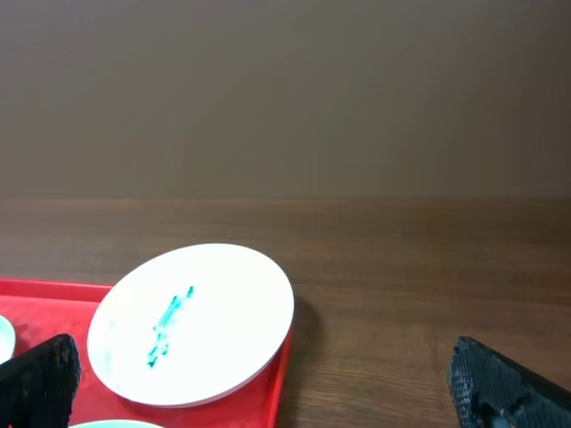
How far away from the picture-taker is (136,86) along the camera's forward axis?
0.578 m

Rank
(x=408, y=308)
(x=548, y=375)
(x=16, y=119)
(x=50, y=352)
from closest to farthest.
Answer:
(x=50, y=352)
(x=548, y=375)
(x=408, y=308)
(x=16, y=119)

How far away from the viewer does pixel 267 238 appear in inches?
20.59

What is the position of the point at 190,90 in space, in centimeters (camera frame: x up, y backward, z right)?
(18.5, -57.1, -14.2)

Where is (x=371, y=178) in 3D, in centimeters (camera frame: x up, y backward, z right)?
(5.4, -59.8, 13.1)

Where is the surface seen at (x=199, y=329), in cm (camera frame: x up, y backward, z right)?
(-10.7, -35.2, -8.0)

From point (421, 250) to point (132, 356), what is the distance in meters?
0.341

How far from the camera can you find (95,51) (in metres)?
0.562

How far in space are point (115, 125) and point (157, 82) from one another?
107 mm

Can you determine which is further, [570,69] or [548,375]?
[570,69]

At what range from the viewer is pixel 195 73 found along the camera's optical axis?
21.97 inches

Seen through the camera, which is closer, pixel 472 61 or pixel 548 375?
pixel 548 375

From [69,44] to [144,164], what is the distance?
210 mm

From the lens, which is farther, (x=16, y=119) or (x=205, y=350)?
(x=16, y=119)

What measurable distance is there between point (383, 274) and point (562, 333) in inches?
6.43

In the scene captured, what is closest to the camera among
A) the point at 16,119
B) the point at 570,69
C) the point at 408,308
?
the point at 408,308

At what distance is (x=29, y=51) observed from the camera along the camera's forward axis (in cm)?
57.4

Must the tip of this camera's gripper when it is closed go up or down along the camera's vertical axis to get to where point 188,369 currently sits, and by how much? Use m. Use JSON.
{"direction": "down", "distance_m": 0.094}

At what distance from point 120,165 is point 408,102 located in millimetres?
469

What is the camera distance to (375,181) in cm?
59.9

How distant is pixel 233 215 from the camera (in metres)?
0.590

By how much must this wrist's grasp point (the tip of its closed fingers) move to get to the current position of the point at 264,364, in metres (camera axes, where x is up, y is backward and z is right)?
(-0.081, -0.201, -0.011)

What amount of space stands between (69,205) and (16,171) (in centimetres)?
12.6

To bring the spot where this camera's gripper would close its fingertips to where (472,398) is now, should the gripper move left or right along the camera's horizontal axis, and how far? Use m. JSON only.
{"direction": "right", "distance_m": 0.047}

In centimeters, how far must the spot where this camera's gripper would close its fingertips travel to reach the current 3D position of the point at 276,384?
21.9

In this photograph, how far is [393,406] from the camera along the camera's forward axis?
0.288 m

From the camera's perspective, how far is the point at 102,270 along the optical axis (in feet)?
1.549
